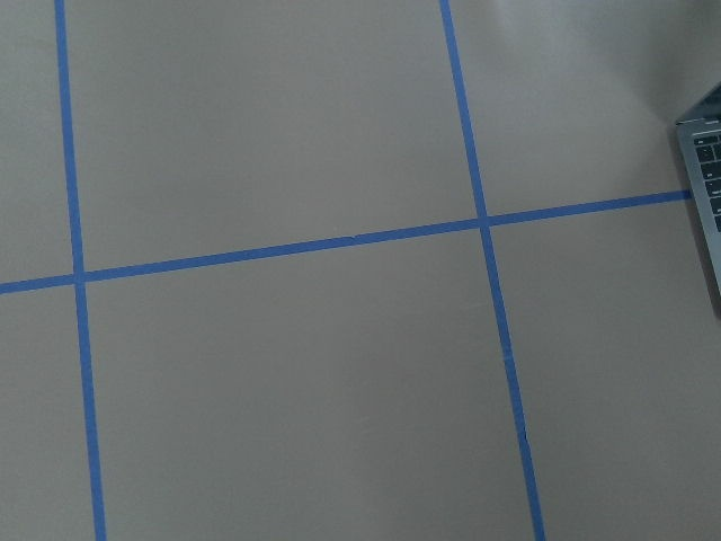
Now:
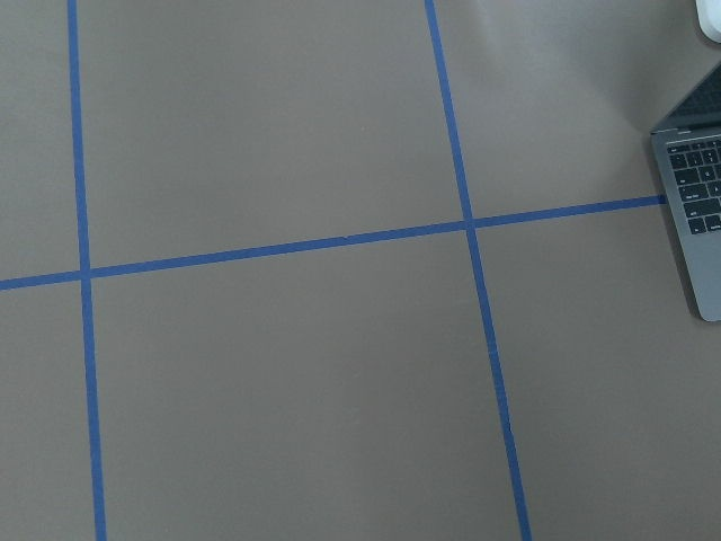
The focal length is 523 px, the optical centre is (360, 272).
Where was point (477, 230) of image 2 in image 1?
[491, 228]
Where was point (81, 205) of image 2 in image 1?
[73, 205]
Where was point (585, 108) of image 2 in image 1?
[606, 97]
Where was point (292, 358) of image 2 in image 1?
[298, 365]
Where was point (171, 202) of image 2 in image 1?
[169, 200]
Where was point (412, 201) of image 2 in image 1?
[423, 198]
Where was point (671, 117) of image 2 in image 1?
[699, 106]
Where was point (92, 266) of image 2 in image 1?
[87, 269]
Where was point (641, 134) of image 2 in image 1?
[666, 125]
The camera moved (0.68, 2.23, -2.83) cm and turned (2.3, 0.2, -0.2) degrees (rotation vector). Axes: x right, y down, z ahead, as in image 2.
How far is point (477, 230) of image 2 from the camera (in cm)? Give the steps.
In image 1: (491, 228)
Lens distortion: small
With the camera's turn undone = (491, 228) rotated by (-2.3, -0.2, 0.2) degrees = (489, 250)
Disparity in y = 250 - 230 = 20 px
Pixels from centre = 250 - 272 = -22 px
Depth = (focal length * move down - pixels from centre * move ahead) / disparity = (523 * 2.23 - (-22) * (-2.83)) / 20 = (1166.29 - 62.26) / 20 = 1104.03 / 20 = 55.2 cm
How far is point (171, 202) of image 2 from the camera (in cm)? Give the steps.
In image 1: (169, 200)
Lens distortion: small
With the camera's turn undone = (169, 200) rotated by (-2.3, -0.2, 0.2) degrees = (168, 221)
Disparity in y = 221 - 202 = 19 px
Pixels from centre = 221 - 272 = -51 px
Depth = (focal length * move down - pixels from centre * move ahead) / disparity = (523 * 2.23 - (-51) * (-2.83)) / 19 = (1166.29 - 144.33) / 19 = 1021.96 / 19 = 53.8 cm
